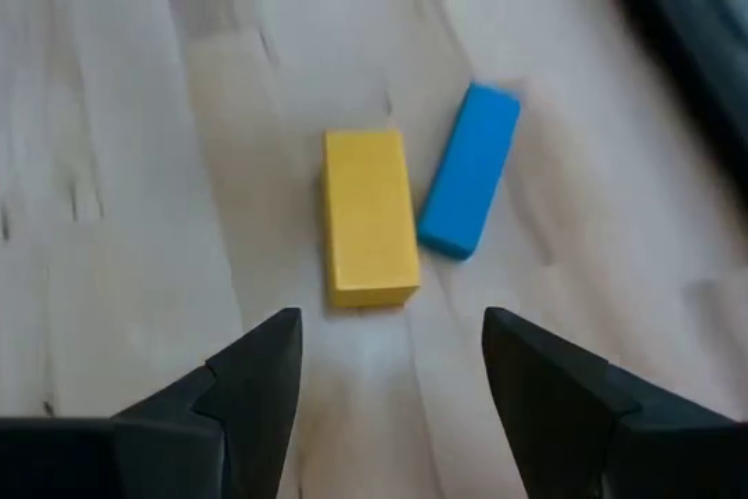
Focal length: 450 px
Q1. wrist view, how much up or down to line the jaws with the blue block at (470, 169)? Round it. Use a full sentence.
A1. In the gripper frame, the vertical correction needed to align with the blue block at (470, 169) is 1 inch up.

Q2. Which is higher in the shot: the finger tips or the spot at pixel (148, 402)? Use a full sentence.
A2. In the shot, the finger tips appear higher than the spot at pixel (148, 402).

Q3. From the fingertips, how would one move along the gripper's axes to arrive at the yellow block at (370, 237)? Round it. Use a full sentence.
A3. I can touch the yellow block at (370, 237) with my fingertips by moving 0 inches left, 0 inches up and 2 inches forward.

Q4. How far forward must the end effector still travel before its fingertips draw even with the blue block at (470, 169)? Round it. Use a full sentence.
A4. Along where the gripper points, the separation between its tips and the blue block at (470, 169) is 3 inches.

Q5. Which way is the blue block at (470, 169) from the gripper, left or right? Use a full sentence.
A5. The blue block at (470, 169) is positioned to the gripper's right.

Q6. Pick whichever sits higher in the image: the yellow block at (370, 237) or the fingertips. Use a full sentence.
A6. In the image, the yellow block at (370, 237) appears higher than the fingertips.

